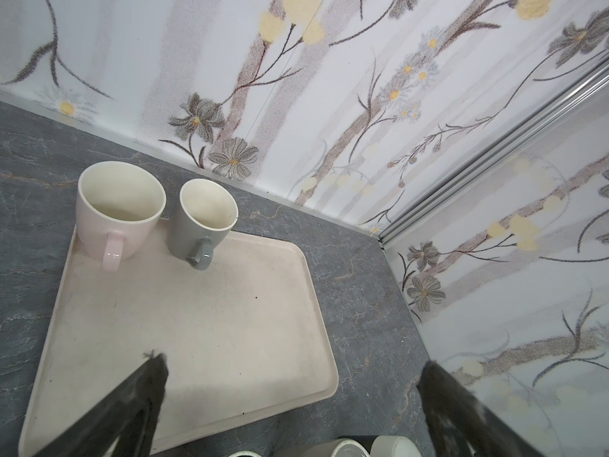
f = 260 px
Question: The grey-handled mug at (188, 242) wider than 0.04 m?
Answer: yes

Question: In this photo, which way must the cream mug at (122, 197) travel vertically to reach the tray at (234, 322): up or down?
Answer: down

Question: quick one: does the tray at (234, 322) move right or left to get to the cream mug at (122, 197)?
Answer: left

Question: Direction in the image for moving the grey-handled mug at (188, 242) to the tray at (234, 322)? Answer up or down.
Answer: down

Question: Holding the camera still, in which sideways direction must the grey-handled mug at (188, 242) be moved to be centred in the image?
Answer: right

